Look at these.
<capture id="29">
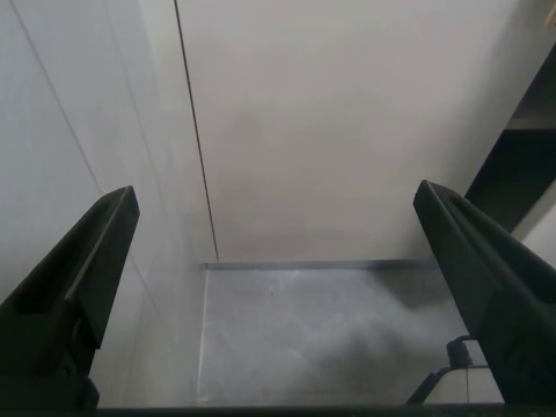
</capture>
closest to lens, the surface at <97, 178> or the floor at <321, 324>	the surface at <97, 178>
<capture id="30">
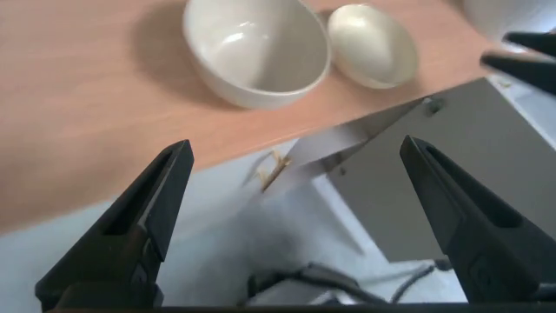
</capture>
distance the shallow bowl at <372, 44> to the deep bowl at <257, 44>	18 cm
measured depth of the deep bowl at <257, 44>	32 cm
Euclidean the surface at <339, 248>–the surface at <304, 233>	16 cm
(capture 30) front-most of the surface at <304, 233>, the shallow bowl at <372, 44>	the shallow bowl at <372, 44>
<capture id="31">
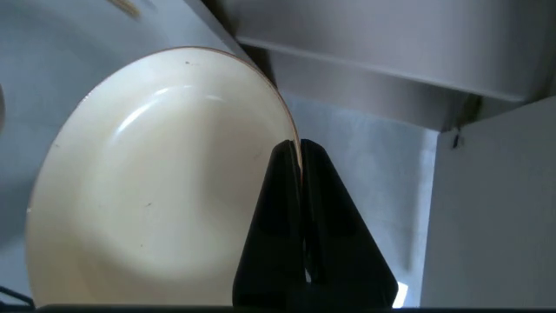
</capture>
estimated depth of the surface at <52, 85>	65 cm
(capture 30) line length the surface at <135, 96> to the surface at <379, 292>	115 cm
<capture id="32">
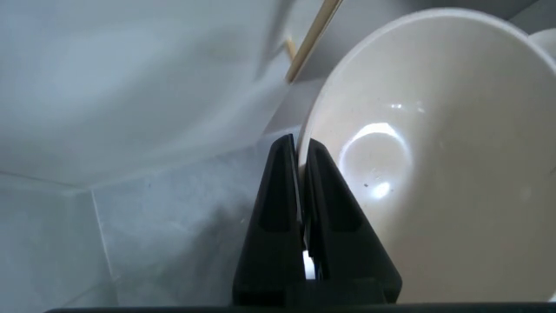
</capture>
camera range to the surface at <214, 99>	39 cm
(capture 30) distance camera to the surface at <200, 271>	93 cm
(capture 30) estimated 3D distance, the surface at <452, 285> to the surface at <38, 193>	146 cm
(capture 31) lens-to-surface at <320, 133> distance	81 cm
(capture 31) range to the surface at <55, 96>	66 cm
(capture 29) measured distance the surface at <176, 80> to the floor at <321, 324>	55 cm
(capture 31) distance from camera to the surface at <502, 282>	33 cm
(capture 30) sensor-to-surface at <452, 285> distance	121 cm
